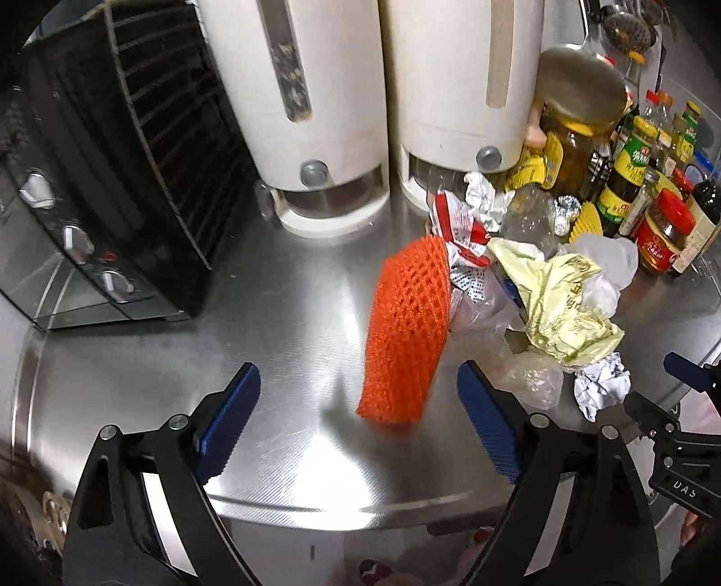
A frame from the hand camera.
[request] Compute the depth of the spot at pixel <421, 320> in camera coordinates. Use cm.
[reply] 18.8 cm
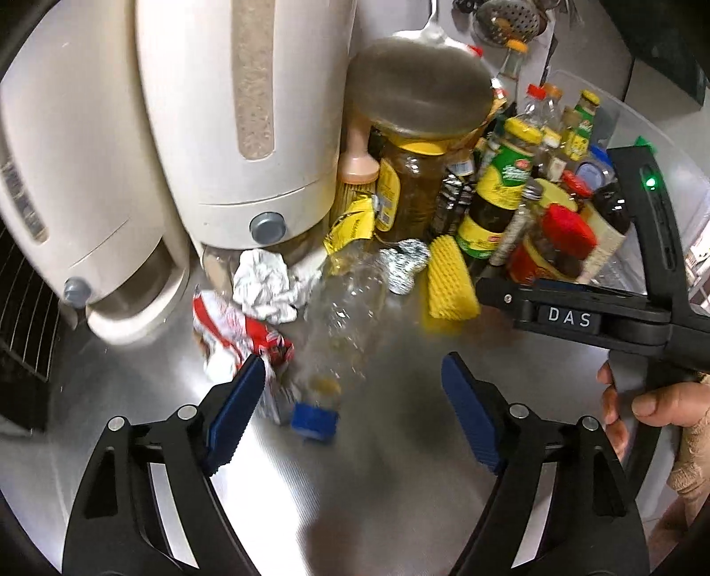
[request] Compute the depth of the spot at pixel <543, 386> in camera coordinates. Use cm.
[reply] 22.1 cm
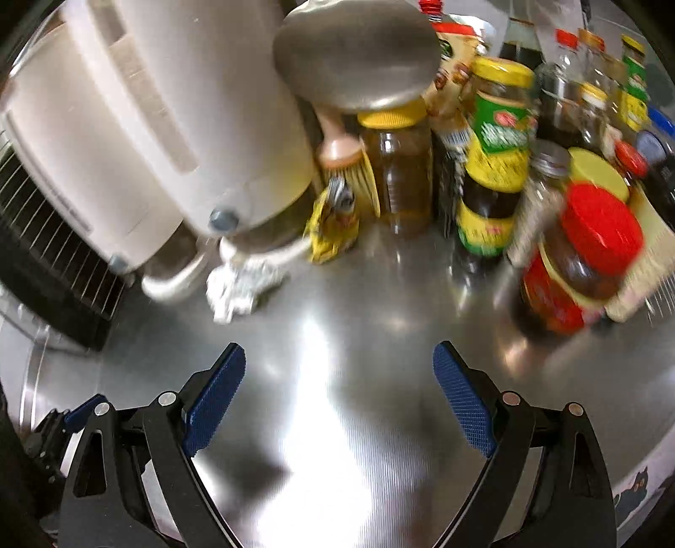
[request] Compute the depth of the spot at pixel <177, 306> in camera coordinates. Use cm.
[reply] 29.8 cm
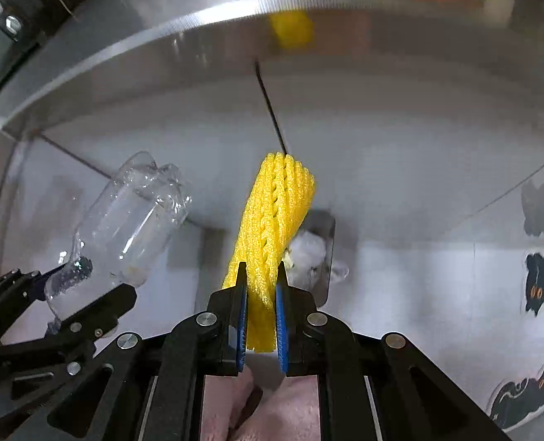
[request] Compute the depth of the spot at pixel <273, 413> in camera coordinates. Use cm.
[reply] 41.2 cm
